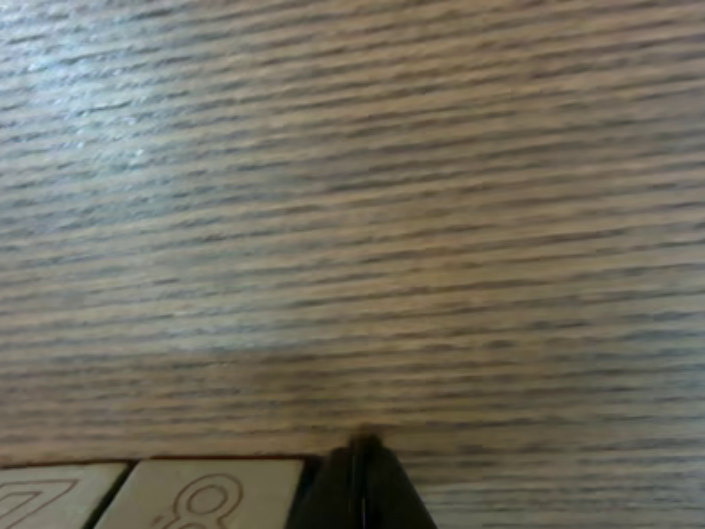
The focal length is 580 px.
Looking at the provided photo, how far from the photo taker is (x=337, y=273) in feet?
0.278

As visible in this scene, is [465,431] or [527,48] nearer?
[527,48]

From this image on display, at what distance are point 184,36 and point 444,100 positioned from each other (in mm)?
35

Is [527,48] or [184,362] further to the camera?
[184,362]

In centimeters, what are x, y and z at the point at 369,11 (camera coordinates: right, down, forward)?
(0.2, -3.1, 7.1)

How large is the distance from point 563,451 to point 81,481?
8.1cm

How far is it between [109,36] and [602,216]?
0.229ft

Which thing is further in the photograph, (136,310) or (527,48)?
(136,310)

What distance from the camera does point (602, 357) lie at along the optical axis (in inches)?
3.30

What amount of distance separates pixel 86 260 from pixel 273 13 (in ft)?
0.154

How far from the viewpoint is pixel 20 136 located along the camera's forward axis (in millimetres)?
84

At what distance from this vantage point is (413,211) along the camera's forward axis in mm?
80

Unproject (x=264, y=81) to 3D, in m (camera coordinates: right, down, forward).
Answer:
(-0.012, -0.024, 0.076)

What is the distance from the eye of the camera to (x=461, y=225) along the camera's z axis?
3.12 inches

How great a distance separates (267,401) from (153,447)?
0.024 m

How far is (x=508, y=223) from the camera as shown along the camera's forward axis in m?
0.079

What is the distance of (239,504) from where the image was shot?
0.090 metres

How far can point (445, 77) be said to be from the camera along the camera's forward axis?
7.3 centimetres

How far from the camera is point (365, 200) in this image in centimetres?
8.0

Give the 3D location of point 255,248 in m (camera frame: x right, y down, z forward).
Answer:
(-0.014, -0.002, 0.085)
